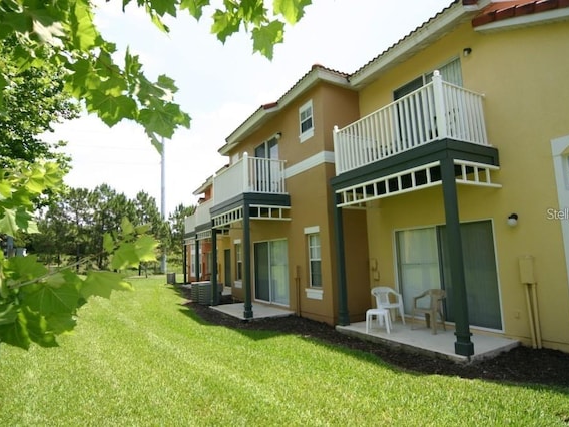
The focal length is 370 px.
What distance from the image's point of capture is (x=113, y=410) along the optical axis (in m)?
4.44

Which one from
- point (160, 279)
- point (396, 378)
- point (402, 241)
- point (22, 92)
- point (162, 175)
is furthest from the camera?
point (162, 175)

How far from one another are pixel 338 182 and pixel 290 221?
307 centimetres

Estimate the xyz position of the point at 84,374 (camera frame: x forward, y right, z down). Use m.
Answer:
(5.79, -3.16, 2.54)

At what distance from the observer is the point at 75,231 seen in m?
35.0

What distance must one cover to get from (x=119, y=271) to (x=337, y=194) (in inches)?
332

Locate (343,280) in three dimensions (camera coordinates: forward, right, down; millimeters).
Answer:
(9035, 1448, 1644)

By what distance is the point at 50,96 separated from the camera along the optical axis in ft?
41.0

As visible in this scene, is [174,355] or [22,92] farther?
[22,92]

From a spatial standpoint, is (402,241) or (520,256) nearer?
(520,256)

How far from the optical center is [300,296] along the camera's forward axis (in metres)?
11.2

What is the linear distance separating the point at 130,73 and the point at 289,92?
10348mm

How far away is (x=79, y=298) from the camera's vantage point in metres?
1.34

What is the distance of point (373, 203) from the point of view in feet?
32.9

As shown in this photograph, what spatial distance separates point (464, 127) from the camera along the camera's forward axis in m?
7.12

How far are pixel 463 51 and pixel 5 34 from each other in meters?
8.78

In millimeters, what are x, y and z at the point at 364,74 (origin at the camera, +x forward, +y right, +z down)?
(10111, 2202, -3834)

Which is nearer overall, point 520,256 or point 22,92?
point 520,256

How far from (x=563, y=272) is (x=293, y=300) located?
7.15 metres

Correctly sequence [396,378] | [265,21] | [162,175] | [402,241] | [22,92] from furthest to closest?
[162,175], [22,92], [402,241], [396,378], [265,21]

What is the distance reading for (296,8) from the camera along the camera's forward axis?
86.3 inches

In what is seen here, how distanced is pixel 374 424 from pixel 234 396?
1811mm

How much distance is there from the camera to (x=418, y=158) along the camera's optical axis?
7.10 metres
